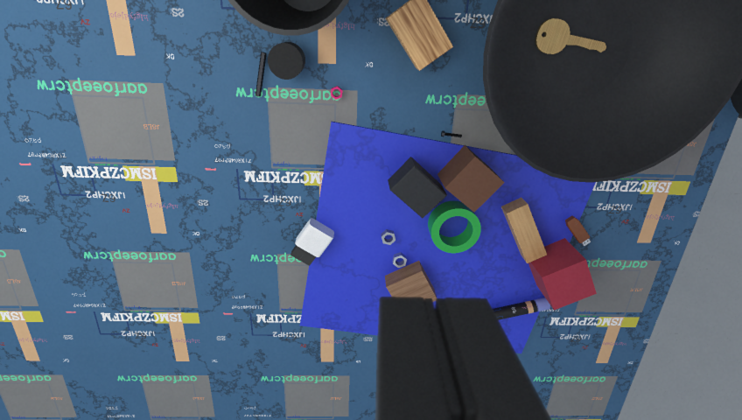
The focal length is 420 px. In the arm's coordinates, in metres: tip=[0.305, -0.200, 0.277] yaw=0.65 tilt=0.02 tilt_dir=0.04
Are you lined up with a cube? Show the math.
Cube: pixel (470, 178)
Where the gripper would land: (373, 101)
Gap right in the picture ≈ 0.083 m
Gap up in the picture ≈ -0.057 m
Picture right, in the arm's axes = (cos(yaw), sin(yaw)) = (cos(0.65), sin(0.65)) = (0.796, 0.605)
Picture up, in the arm's axes = (-sin(yaw), cos(yaw)) = (-0.605, 0.796)
Move = gap right * picture right + gap up * picture up = 0.083 * (0.796, 0.605) + (-0.057) * (-0.605, 0.796) = (0.101, 0.005) m
New position = tip + move = (0.305, -0.200) + (0.101, 0.005) = (0.406, -0.195) m
Length of the move = sqrt(0.101^2 + 0.005^2) = 0.101 m
Lined up (within 0.02 m)? 0.101 >= 0.02, so no
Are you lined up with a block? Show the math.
Block: pixel (419, 32)
Where the gripper would land: (373, 101)
Gap right in the picture ≈ 0.032 m
Gap up in the picture ≈ 0.056 m
Picture right, in the arm's axes = (cos(yaw), sin(yaw)) = (cos(0.65), sin(0.65)) = (0.796, 0.605)
Picture up, in the arm's axes = (-sin(yaw), cos(yaw)) = (-0.605, 0.796)
Move = gap right * picture right + gap up * picture up = 0.032 * (0.796, 0.605) + 0.056 * (-0.605, 0.796) = (-0.008, 0.064) m
New position = tip + move = (0.305, -0.200) + (-0.008, 0.064) = (0.297, -0.136) m
Length of the move = sqrt((-0.008)^2 + 0.064^2) = 0.064 m
Lined up (within 0.02 m)? 0.064 >= 0.02, so no
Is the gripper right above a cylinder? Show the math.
Cylinder: pixel (286, 60)
Where the gripper would land: (373, 101)
Gap right in the picture ≈ -0.070 m
Gap up in the picture ≈ 0.032 m
Picture right, in the arm's axes = (cos(yaw), sin(yaw)) = (cos(0.65), sin(0.65)) = (0.796, 0.605)
Picture up, in the arm's axes = (-sin(yaw), cos(yaw)) = (-0.605, 0.796)
Move = gap right * picture right + gap up * picture up = -0.070 * (0.796, 0.605) + 0.032 * (-0.605, 0.796) = (-0.075, -0.017) m
New position = tip + move = (0.305, -0.200) + (-0.075, -0.017) = (0.230, -0.217) m
Length of the move = sqrt((-0.075)^2 + (-0.017)^2) = 0.077 m
Lined up (within 0.02 m)? 0.077 >= 0.02, so no
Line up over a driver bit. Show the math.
Driver bit: pixel (261, 73)
Where the gripper would land: (373, 101)
Gap right in the picture ≈ -0.095 m
Gap up in the picture ≈ 0.019 m
Picture right, in the arm's axes = (cos(yaw), sin(yaw)) = (cos(0.65), sin(0.65)) = (0.796, 0.605)
Picture up, in the arm's axes = (-sin(yaw), cos(yaw)) = (-0.605, 0.796)
Move = gap right * picture right + gap up * picture up = -0.095 * (0.796, 0.605) + 0.019 * (-0.605, 0.796) = (-0.087, -0.042) m
New position = tip + move = (0.305, -0.200) + (-0.087, -0.042) = (0.218, -0.242) m
Length of the move = sqrt((-0.087)^2 + (-0.042)^2) = 0.097 m
Lined up already (within 0.02 m)? 0.097 >= 0.02, so no
